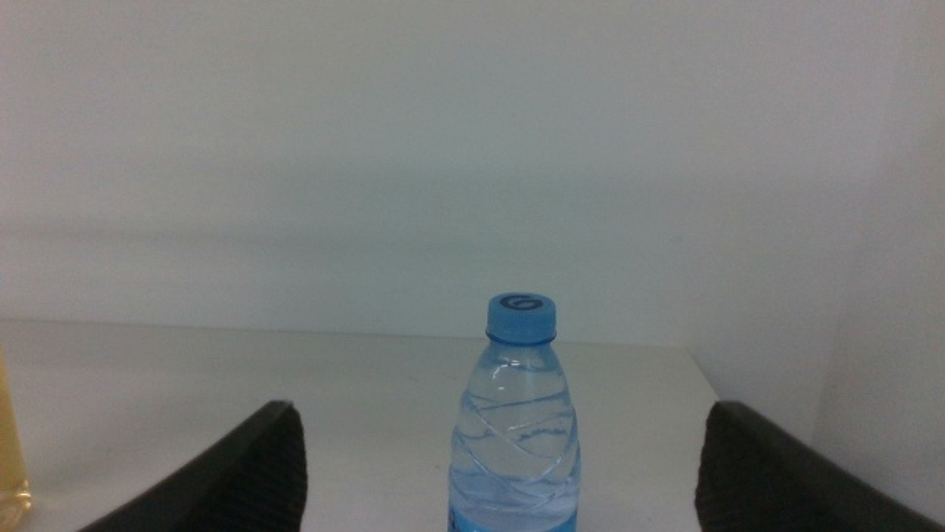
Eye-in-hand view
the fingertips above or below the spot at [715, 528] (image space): above
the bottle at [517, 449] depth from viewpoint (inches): 11.8
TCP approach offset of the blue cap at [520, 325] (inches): 6.8
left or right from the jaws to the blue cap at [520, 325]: right
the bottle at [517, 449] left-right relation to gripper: right
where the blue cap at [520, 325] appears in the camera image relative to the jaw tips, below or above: above
